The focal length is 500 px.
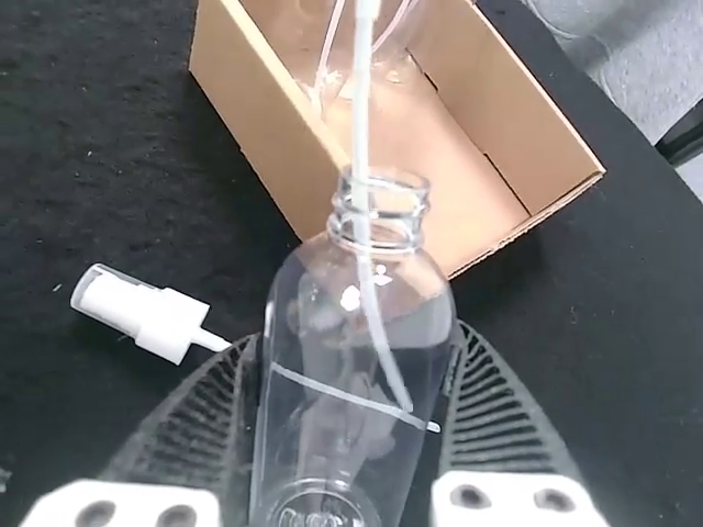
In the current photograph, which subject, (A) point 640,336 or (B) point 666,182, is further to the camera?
(B) point 666,182

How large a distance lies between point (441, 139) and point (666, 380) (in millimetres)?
184

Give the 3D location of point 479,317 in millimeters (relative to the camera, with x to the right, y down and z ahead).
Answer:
(65, 29, 242)

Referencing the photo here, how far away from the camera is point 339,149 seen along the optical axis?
0.593ft

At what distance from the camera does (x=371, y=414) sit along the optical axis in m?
0.114

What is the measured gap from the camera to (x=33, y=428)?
0.504 feet

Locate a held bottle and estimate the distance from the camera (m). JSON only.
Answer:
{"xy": [331, 331], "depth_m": 0.114}

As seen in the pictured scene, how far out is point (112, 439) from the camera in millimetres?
161

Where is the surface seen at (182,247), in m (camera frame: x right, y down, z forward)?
(-0.064, -0.004, 0.196)

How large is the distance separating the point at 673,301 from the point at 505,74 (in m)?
0.178

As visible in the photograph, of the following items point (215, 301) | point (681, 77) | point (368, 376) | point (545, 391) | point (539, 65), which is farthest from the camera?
point (681, 77)

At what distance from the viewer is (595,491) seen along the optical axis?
0.229 meters

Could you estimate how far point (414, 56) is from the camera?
303 mm

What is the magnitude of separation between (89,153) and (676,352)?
32.3 cm

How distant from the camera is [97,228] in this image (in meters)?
0.185

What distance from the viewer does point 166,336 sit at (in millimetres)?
166

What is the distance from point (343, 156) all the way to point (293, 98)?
0.093ft
